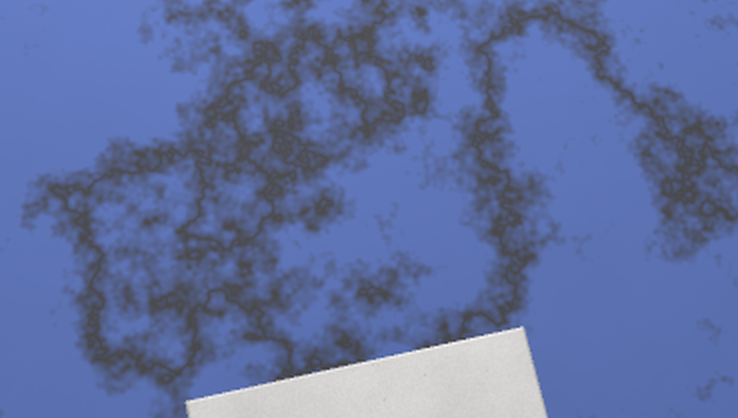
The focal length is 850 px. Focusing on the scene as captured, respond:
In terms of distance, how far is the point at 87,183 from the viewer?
0.341 meters

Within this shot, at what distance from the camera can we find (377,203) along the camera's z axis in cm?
34.4

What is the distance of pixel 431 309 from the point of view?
13.08 inches

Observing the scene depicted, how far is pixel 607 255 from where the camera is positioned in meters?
0.342

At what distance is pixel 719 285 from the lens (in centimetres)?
34.1

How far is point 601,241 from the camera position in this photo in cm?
34.4

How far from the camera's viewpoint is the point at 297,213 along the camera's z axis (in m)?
0.341

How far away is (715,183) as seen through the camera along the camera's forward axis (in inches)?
13.94

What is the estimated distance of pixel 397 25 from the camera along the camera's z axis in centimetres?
36.8
